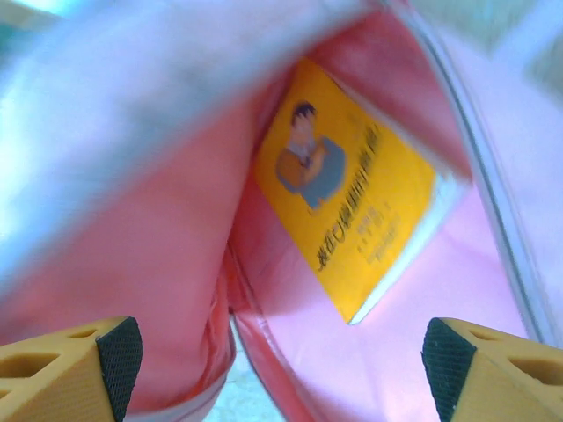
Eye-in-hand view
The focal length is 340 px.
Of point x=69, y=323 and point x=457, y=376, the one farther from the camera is point x=69, y=323.
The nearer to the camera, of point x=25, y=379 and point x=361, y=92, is point x=25, y=379.
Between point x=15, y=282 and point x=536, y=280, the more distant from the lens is point x=536, y=280.
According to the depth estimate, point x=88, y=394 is 72mm from the camera.
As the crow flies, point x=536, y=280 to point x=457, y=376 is 175mm.
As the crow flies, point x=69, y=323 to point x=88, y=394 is 125mm.
